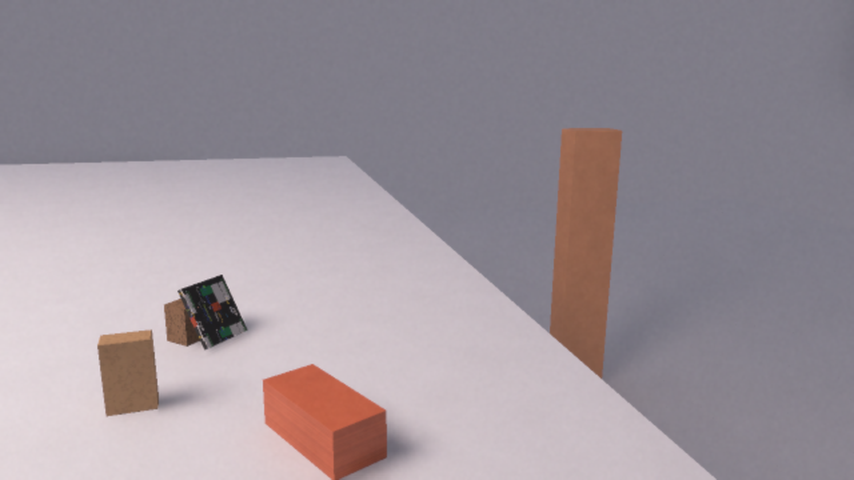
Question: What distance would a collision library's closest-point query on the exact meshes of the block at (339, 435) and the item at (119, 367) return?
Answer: 0.103 m

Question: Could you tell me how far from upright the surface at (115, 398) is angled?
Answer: 0°

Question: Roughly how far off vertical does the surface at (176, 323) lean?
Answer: 0°

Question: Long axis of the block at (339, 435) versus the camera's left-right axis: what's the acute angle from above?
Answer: 49°

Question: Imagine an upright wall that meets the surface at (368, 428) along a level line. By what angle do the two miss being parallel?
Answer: 0°

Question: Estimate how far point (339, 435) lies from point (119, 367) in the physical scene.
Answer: 0.222 m

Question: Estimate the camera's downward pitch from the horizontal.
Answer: 15°

